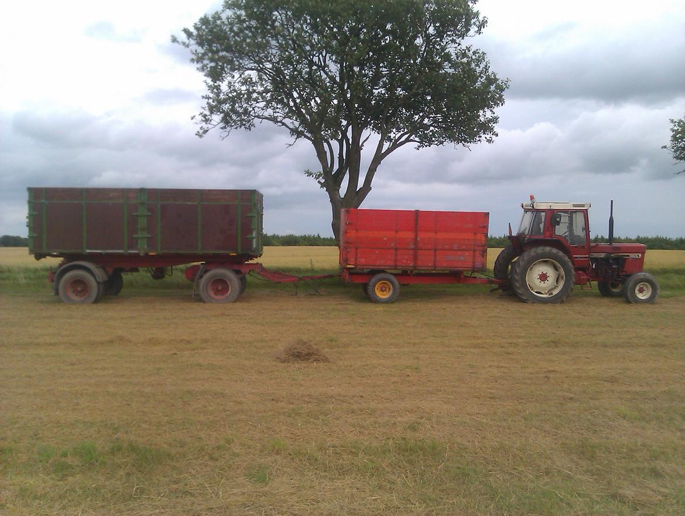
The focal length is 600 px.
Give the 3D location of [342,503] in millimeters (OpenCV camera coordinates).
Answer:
(2, 1684, 4125)

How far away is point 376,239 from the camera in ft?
47.3

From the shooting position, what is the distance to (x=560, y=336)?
10266mm

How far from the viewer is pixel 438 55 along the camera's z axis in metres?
17.1

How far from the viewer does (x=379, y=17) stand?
1634 cm

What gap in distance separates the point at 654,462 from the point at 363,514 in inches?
96.1

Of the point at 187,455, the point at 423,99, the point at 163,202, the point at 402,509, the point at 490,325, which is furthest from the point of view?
the point at 423,99

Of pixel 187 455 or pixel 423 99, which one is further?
pixel 423 99

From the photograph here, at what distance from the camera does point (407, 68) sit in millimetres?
17062

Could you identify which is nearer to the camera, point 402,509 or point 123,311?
point 402,509

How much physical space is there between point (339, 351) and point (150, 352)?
2742 mm

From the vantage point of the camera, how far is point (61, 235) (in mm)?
14125

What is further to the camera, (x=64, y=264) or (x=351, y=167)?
(x=351, y=167)

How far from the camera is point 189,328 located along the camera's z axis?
11031 millimetres

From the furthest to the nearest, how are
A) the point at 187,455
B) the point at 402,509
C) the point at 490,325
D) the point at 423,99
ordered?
the point at 423,99 → the point at 490,325 → the point at 187,455 → the point at 402,509

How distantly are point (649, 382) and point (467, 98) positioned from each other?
11819 millimetres

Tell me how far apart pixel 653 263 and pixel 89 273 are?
18.9 m

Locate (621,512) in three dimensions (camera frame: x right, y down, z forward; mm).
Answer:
(1868, 1706, 4023)

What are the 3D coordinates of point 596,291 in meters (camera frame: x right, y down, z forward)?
(7.27, 0.96, 17.20)

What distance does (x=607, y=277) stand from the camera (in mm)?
15250

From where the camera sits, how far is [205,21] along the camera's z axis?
17.2 meters

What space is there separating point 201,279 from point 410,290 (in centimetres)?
615

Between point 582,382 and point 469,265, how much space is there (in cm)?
754
